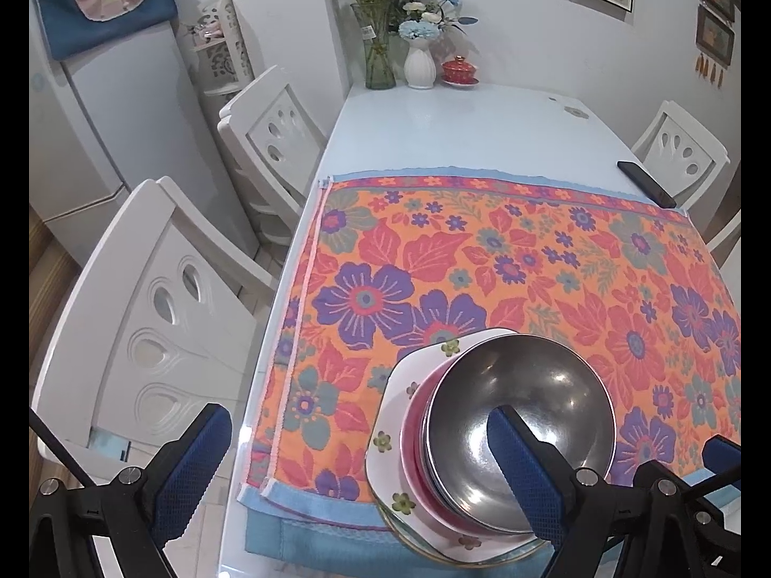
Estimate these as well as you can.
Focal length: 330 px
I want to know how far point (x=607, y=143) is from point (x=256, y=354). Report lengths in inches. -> about 36.8 in
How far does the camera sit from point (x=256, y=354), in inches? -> about 17.9 in
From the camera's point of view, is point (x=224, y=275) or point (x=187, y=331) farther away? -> point (x=224, y=275)
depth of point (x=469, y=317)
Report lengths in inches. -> about 13.6 in
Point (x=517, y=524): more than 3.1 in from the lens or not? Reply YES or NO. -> YES
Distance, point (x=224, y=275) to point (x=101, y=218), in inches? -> about 24.6 in
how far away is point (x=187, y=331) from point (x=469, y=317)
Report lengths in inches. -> about 13.1 in
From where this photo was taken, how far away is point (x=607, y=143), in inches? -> about 25.4 in
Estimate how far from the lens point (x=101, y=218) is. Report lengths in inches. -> about 26.1 in
